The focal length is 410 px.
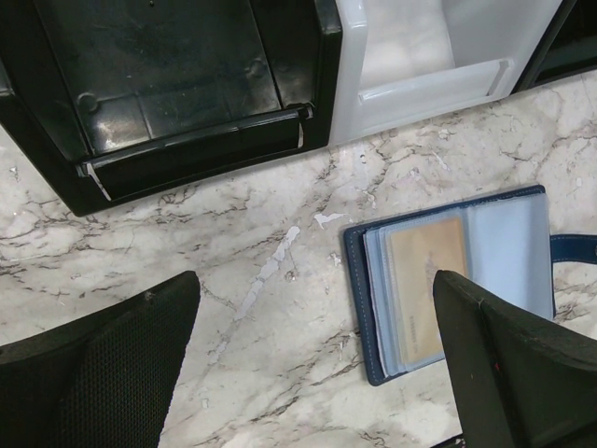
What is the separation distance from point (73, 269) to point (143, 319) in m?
0.123

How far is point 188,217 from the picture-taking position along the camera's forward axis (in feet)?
0.727

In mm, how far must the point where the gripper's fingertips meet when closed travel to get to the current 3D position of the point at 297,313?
98

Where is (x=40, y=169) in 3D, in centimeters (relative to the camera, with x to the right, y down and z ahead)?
(-9.0, -1.9, 15.1)

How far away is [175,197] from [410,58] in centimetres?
16.3

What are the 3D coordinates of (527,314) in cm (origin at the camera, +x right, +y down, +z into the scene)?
(5.7, 2.2, 9.4)

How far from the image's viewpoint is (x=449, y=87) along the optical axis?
20.5 centimetres

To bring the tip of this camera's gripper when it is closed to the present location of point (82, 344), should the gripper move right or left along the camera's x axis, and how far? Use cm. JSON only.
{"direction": "left", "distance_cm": 5.0}

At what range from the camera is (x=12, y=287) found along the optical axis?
20.3 centimetres

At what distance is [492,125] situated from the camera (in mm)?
269

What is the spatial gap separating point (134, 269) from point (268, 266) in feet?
0.228

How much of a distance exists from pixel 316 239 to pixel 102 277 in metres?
0.115

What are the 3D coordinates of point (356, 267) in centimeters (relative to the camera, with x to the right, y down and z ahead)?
(3.6, 2.6, 24.3)

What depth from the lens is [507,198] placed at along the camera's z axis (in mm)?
265

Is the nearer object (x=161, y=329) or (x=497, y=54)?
(x=161, y=329)

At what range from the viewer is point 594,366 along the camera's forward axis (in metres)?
0.057

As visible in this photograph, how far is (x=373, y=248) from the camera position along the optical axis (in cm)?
24.1

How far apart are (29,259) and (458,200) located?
0.810ft

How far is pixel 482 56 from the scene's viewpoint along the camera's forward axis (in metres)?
0.228

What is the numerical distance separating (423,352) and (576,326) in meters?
0.152

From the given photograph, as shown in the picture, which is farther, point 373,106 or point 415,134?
point 415,134

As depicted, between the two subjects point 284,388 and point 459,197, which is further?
point 459,197

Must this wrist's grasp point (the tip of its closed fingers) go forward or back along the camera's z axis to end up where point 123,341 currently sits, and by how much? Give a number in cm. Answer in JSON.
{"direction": "back", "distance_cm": 5.0}

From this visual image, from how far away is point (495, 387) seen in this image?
90 millimetres

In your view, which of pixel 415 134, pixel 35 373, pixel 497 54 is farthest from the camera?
pixel 415 134

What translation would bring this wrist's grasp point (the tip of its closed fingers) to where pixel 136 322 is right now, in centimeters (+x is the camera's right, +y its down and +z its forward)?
(-4.7, 0.4, -4.5)

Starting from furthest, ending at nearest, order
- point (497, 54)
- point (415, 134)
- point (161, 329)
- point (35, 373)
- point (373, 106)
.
point (415, 134) > point (497, 54) > point (373, 106) > point (161, 329) > point (35, 373)
